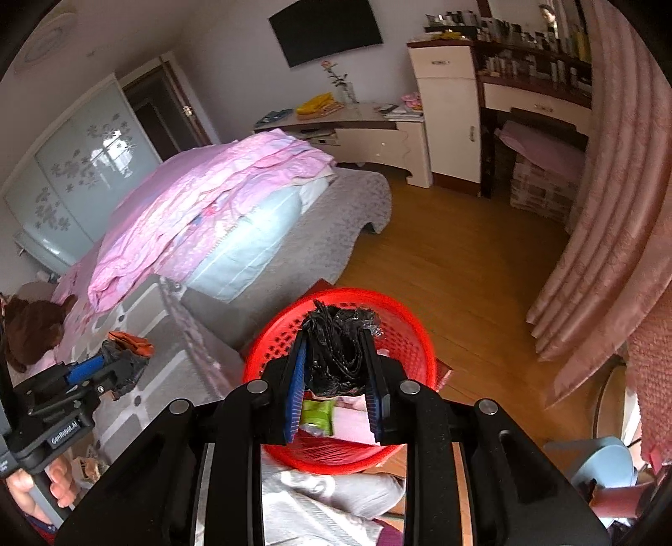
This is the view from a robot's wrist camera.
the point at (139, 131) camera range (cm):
227.2
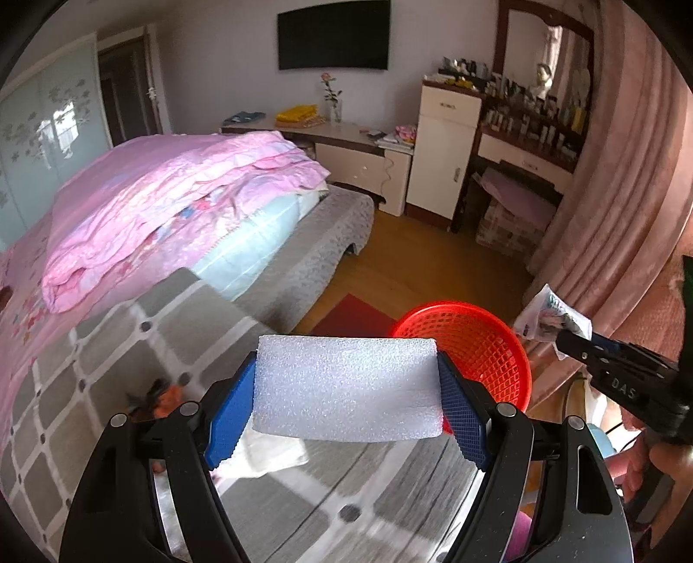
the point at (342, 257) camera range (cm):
122.7
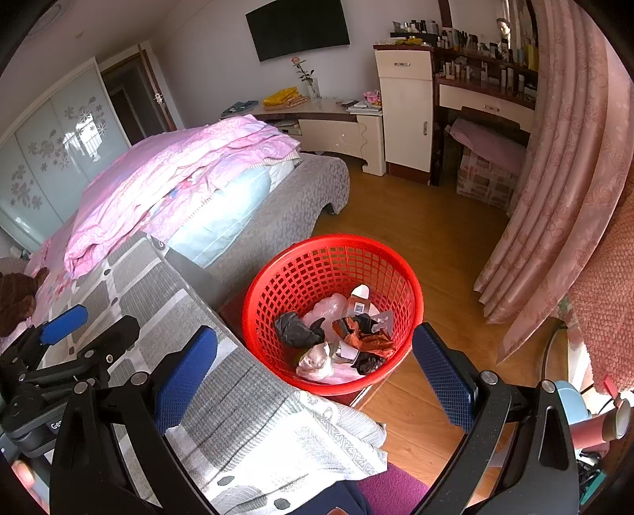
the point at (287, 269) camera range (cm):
33.9
